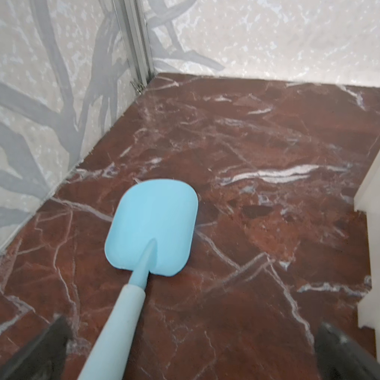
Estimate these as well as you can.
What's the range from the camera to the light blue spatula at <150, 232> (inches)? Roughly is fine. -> 8 in
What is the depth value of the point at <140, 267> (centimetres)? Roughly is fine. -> 19 cm
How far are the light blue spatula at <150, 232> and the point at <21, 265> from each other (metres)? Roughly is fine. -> 0.12 m
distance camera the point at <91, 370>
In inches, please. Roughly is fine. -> 5 in
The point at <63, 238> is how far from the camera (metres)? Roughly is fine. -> 0.23 m
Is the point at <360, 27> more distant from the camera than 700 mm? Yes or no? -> no
